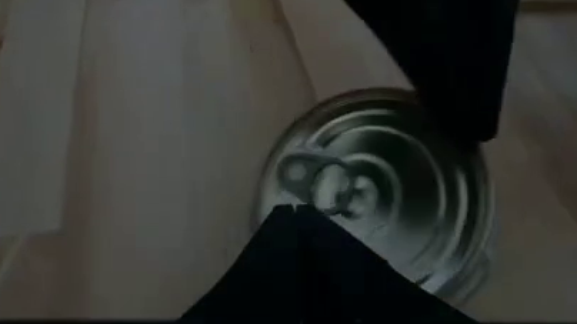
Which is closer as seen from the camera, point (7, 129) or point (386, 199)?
point (386, 199)

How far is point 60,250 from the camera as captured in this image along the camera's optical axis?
19.0cm

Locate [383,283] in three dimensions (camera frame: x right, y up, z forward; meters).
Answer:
(0.014, -0.018, 0.069)

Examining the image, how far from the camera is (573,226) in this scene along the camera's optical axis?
0.787 feet

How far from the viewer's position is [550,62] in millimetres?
330

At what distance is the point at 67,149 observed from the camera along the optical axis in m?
0.223

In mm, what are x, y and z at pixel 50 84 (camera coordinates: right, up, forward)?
(-134, 43, 249)

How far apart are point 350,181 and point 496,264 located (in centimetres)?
10.9

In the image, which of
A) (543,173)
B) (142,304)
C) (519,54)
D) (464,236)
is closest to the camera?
(464,236)

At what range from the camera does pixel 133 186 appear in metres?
0.215

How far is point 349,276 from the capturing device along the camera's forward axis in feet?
0.233

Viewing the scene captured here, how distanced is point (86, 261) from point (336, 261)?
148 millimetres

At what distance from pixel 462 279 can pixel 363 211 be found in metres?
0.034

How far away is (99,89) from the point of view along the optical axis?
9.93 inches

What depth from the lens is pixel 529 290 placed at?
0.213 meters

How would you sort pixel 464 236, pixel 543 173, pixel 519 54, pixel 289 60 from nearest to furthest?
pixel 464 236 → pixel 543 173 → pixel 289 60 → pixel 519 54

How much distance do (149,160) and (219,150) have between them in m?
0.036

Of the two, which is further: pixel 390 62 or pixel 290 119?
pixel 390 62

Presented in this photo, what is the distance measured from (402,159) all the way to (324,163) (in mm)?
24

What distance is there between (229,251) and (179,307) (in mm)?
32

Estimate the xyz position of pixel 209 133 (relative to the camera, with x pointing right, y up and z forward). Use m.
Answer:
(-0.042, 0.015, 0.243)

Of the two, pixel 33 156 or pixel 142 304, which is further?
pixel 33 156

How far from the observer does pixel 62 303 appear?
0.176 m
